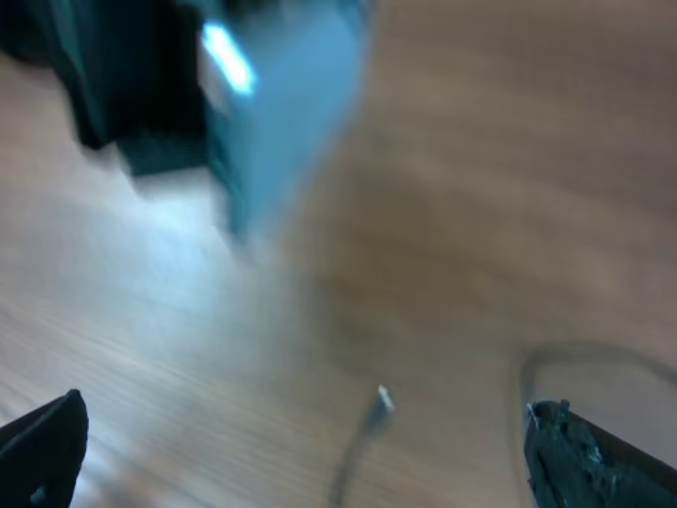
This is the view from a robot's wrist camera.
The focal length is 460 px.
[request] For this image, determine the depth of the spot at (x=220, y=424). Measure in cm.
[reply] ~43 centimetres.
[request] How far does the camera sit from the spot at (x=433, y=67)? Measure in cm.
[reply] ~50 centimetres.
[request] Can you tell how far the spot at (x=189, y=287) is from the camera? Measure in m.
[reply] ~0.46 metres.
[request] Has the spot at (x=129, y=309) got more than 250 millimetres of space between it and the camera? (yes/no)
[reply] Yes.
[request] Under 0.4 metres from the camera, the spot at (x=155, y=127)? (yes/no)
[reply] Yes.
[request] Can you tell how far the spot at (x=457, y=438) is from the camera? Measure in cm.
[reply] ~40 centimetres.
